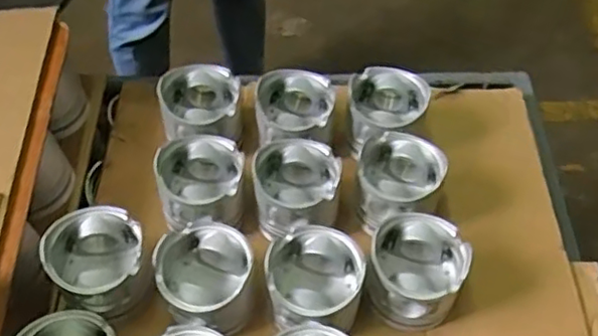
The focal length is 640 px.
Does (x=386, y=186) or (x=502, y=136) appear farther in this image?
(x=502, y=136)

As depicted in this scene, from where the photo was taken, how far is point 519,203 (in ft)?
2.41

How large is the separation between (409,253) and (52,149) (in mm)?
407

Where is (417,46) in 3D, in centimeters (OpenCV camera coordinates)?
(37.0, -37.9, 200.4)

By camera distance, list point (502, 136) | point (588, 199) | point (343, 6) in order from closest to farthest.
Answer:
1. point (502, 136)
2. point (588, 199)
3. point (343, 6)

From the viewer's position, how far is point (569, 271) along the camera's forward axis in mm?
679

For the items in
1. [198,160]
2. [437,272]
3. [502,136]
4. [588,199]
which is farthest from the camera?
[588,199]

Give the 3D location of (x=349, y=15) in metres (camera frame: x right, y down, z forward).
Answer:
(0.160, -0.479, 2.012)

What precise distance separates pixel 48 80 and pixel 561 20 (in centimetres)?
171.0

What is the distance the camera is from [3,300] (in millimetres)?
568

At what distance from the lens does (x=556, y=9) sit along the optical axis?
79.04 inches

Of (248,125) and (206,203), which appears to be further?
(248,125)

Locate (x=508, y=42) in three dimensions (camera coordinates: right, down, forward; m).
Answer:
(0.645, -0.385, 1.970)

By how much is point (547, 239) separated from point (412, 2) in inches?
58.22

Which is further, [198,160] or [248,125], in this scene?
[248,125]

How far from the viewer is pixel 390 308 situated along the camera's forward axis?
62.4 centimetres

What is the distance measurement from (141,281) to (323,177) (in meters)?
0.22

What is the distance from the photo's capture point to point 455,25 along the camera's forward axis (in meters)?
2.02

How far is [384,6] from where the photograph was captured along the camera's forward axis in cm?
203.9

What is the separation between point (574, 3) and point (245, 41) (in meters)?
1.15

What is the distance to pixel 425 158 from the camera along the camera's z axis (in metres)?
0.70

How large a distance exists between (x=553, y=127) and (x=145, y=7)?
1.02m

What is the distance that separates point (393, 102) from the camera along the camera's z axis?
77.8 centimetres
